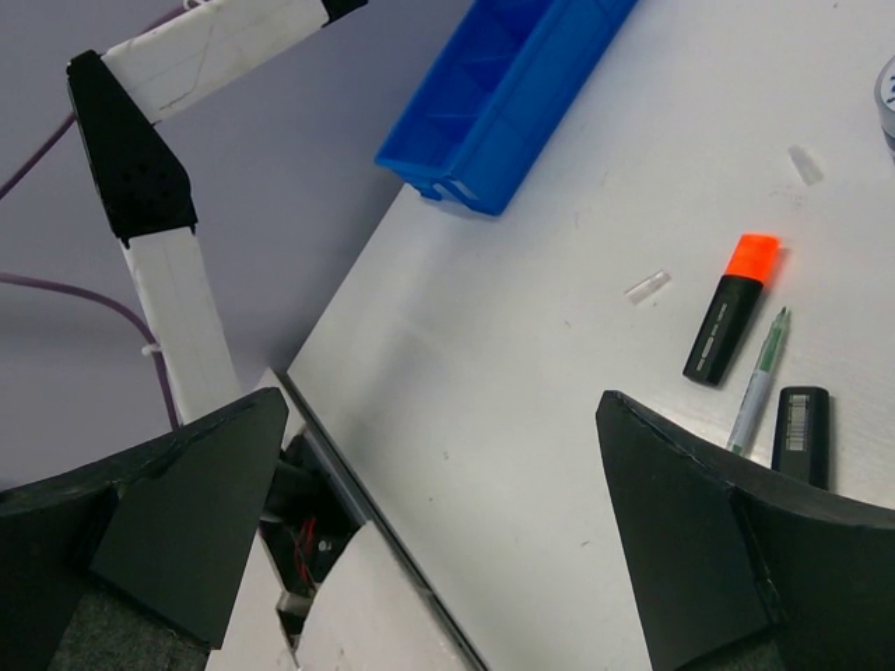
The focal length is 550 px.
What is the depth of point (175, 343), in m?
0.459
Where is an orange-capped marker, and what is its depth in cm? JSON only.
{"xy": [753, 259], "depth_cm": 35.3}
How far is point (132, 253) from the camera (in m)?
0.427
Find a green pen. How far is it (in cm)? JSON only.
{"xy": [760, 383], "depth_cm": 32.2}
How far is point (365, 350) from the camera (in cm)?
67.5
